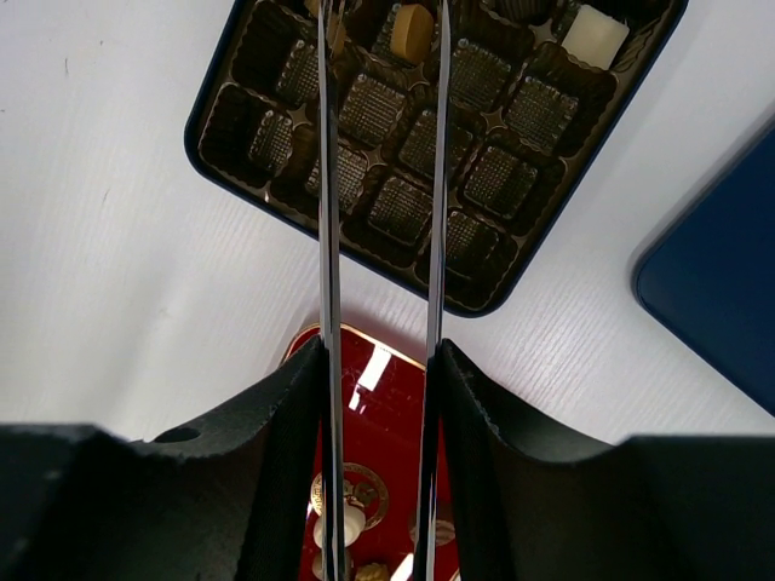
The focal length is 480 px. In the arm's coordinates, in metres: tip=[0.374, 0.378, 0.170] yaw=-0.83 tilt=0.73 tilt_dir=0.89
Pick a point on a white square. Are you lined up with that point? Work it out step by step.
White square: at (597, 34)
Going straight down, the gripper lands at: (408, 296)
Error right in the picture ≈ 0.090 m
Error up in the picture ≈ 0.129 m
Picture right, in the arm's axes = (cos(yaw), sin(yaw)) = (cos(-0.83), sin(-0.83)) = (0.675, -0.738)
Picture up, in the arm's axes = (-sin(yaw), cos(yaw)) = (0.738, 0.675)
Move = error right * picture right + error up * picture up = 0.090 * (0.675, -0.738) + 0.129 * (0.738, 0.675) = (0.156, 0.021) m
Goal = tip + move = (0.374, 0.378) + (0.156, 0.021) = (0.530, 0.399) m
Length of the move = sqrt(0.156^2 + 0.021^2) = 0.157 m
Lined up (within 0.02 m)? 0.157 >= 0.02, so no
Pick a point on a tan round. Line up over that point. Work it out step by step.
Tan round: at (412, 29)
Going straight down, the gripper lands at: (408, 296)
Error right in the picture ≈ 0.000 m
Error up in the picture ≈ 0.133 m
Picture right, in the arm's axes = (cos(yaw), sin(yaw)) = (cos(-0.83), sin(-0.83)) = (0.675, -0.738)
Picture up, in the arm's axes = (-sin(yaw), cos(yaw)) = (0.738, 0.675)
Move = error right * picture right + error up * picture up = 0.000 * (0.675, -0.738) + 0.133 * (0.738, 0.675) = (0.098, 0.090) m
Goal = tip + move = (0.374, 0.378) + (0.098, 0.090) = (0.472, 0.468) m
Length of the move = sqrt(0.098^2 + 0.090^2) = 0.133 m
Lined up before moving (within 0.02 m)? 0.133 >= 0.02, so no
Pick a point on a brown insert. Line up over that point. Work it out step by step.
Brown insert: at (369, 157)
Going straight down, the gripper lands at: (408, 296)
Error right in the picture ≈ -0.025 m
Error up in the picture ≈ 0.073 m
Picture right, in the arm's axes = (cos(yaw), sin(yaw)) = (cos(-0.83), sin(-0.83)) = (0.675, -0.738)
Picture up, in the arm's axes = (-sin(yaw), cos(yaw)) = (0.738, 0.675)
Move = error right * picture right + error up * picture up = -0.025 * (0.675, -0.738) + 0.073 * (0.738, 0.675) = (0.037, 0.068) m
Goal = tip + move = (0.374, 0.378) + (0.037, 0.068) = (0.411, 0.446) m
Length of the move = sqrt(0.037^2 + 0.068^2) = 0.077 m
Lined up before moving (within 0.02 m)? 0.077 >= 0.02, so no
